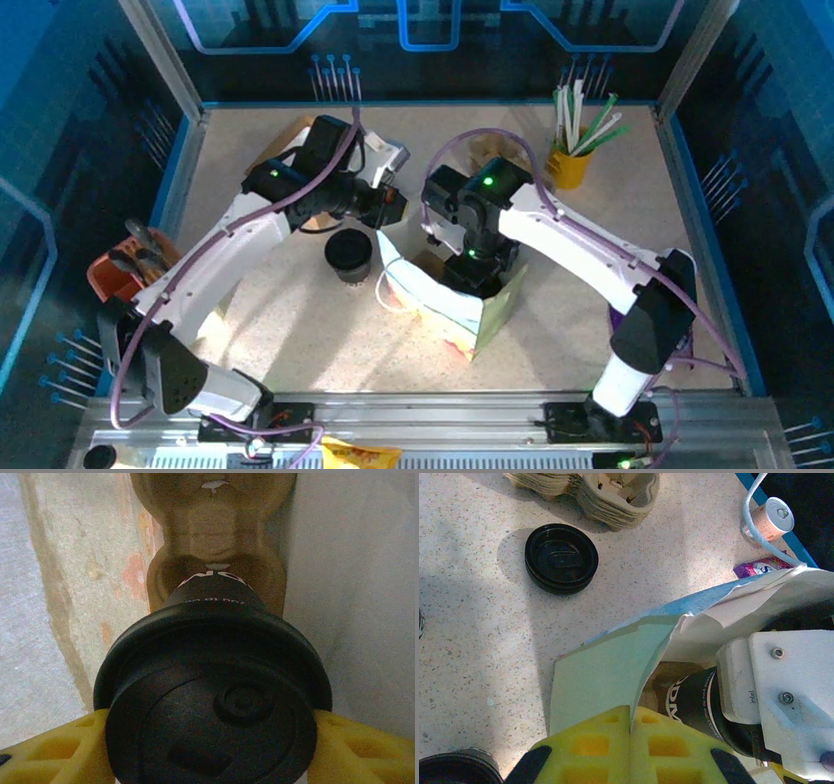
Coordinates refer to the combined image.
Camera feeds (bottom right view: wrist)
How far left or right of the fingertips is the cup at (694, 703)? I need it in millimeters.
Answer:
About 60 millimeters right, I think.
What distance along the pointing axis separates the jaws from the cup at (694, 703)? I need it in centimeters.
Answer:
Approx. 10.9 centimeters.
